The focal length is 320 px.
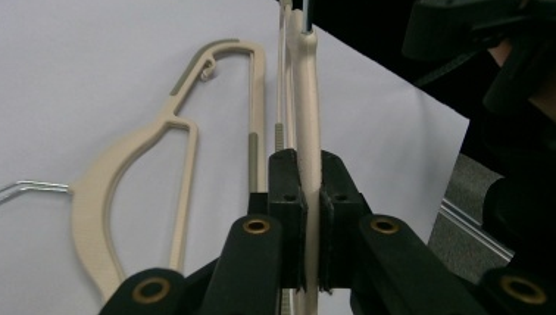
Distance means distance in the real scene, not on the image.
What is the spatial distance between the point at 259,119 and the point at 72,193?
162 millimetres

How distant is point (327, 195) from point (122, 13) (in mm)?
354

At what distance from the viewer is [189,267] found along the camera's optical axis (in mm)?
202

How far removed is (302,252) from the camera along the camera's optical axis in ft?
0.274

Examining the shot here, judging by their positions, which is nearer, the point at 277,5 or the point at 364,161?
the point at 364,161

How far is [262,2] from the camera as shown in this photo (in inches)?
17.61

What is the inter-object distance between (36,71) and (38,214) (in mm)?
136

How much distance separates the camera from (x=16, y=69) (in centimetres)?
25.4

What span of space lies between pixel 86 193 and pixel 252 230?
18.2 centimetres

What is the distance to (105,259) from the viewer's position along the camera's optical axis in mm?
188

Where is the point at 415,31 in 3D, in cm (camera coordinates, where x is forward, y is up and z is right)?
(12.4, 4.9, 5.3)

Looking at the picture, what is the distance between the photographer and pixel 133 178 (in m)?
0.228

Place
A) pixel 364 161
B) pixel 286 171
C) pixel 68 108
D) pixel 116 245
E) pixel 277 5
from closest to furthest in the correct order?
pixel 286 171, pixel 116 245, pixel 68 108, pixel 364 161, pixel 277 5

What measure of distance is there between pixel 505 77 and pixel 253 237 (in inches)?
9.49

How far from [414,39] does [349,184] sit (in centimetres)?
7.4

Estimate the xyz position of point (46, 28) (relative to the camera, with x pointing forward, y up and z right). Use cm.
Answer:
(29.2, 12.1, -21.8)

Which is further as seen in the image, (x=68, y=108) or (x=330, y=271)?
(x=68, y=108)

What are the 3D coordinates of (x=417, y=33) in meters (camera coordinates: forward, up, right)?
(0.124, 0.048, 0.054)

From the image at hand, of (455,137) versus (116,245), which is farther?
(455,137)

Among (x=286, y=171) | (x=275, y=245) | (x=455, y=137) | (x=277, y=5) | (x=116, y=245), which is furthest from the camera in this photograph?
(x=277, y=5)

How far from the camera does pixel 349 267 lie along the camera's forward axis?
8.2 cm

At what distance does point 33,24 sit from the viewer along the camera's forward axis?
11.41 inches

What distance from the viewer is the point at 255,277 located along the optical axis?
0.186 ft
